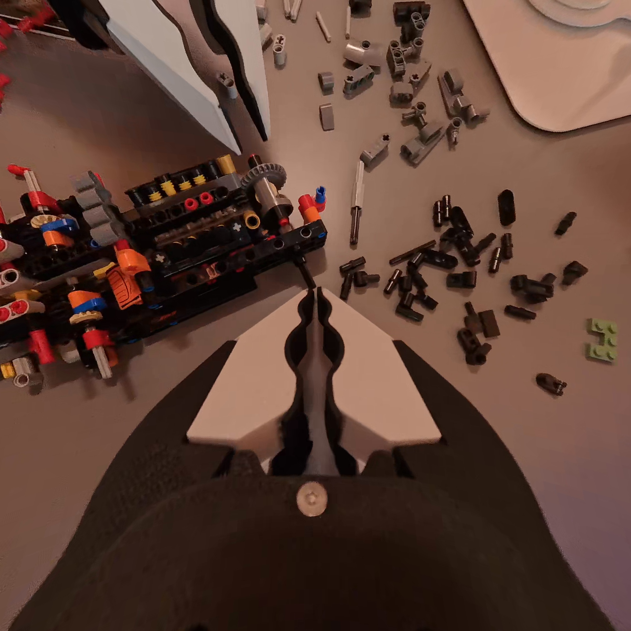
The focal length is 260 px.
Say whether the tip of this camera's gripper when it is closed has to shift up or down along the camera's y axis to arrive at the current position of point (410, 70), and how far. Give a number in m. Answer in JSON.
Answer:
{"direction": "up", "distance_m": 0.161}

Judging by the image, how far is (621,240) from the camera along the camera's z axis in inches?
6.80

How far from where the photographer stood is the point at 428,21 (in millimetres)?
198

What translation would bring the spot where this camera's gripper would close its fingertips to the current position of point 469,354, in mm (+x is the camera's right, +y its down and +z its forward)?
(89, 37, 2)

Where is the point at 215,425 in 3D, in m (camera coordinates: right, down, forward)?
(-0.025, 0.028, 0.066)

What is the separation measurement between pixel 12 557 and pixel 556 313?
0.328 metres

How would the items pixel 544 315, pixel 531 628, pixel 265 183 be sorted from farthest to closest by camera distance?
pixel 544 315 > pixel 265 183 > pixel 531 628

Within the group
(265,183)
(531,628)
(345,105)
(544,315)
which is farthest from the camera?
(345,105)

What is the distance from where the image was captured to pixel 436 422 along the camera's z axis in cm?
6.8

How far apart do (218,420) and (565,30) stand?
0.340 meters

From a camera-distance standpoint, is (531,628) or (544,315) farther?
(544,315)

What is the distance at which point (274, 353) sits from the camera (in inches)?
3.49

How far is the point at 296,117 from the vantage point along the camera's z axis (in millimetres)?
182

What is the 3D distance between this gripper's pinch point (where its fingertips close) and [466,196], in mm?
121

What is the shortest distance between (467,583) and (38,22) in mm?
353

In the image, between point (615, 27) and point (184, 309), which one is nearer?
point (184, 309)

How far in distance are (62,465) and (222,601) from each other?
16.5cm

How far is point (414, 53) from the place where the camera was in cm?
18.8

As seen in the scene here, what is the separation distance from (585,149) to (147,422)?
294 mm

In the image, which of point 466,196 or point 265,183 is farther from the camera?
point 466,196

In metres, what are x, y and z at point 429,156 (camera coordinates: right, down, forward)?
(0.077, -0.108, 0.180)

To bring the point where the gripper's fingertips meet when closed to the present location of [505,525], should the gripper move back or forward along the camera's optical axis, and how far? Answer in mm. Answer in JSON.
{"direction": "back", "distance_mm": 103}

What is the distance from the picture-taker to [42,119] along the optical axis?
175 millimetres

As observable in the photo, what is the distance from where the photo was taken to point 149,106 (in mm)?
179

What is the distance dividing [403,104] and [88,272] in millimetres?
224

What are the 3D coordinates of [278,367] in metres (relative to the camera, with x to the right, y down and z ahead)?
(-0.012, 0.016, 0.083)

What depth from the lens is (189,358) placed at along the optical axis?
154 millimetres
